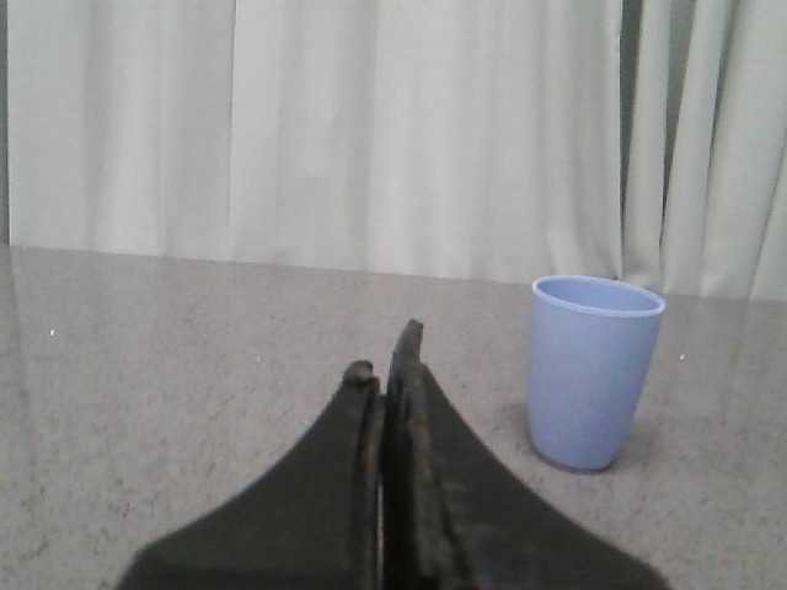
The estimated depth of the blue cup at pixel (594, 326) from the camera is 344 mm.
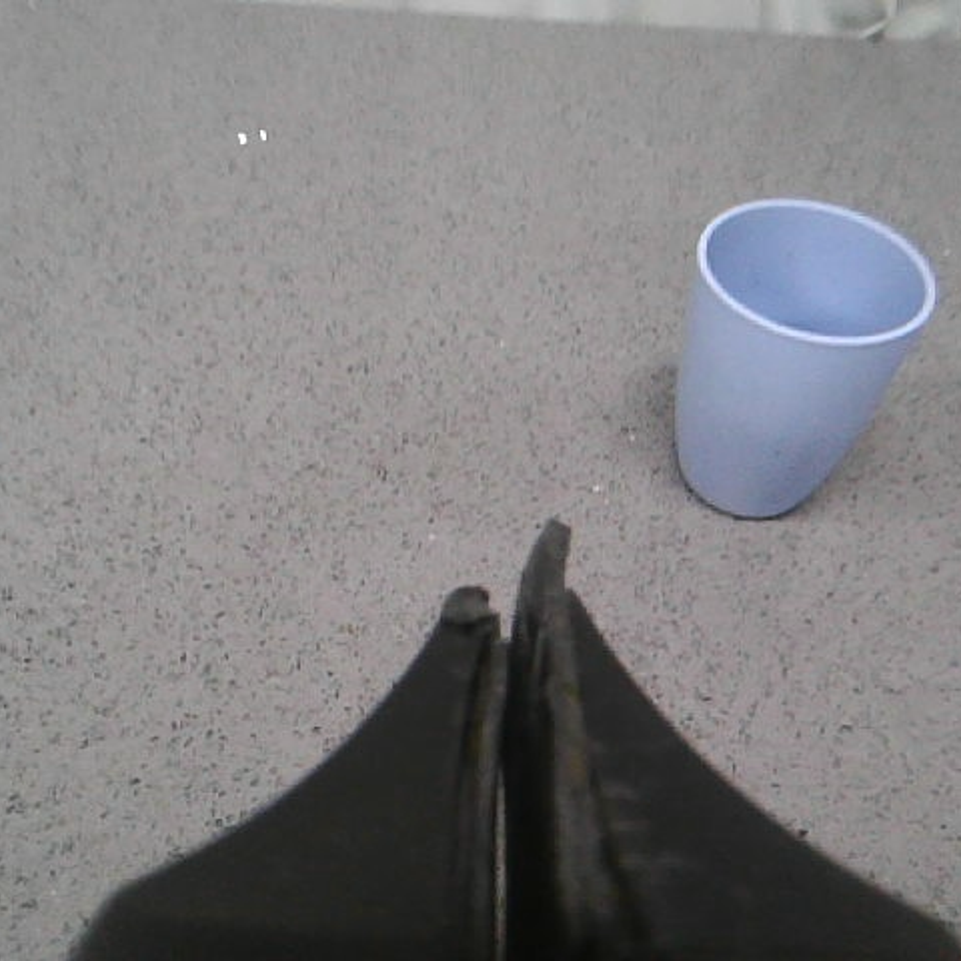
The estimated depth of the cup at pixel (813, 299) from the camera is 376 mm.
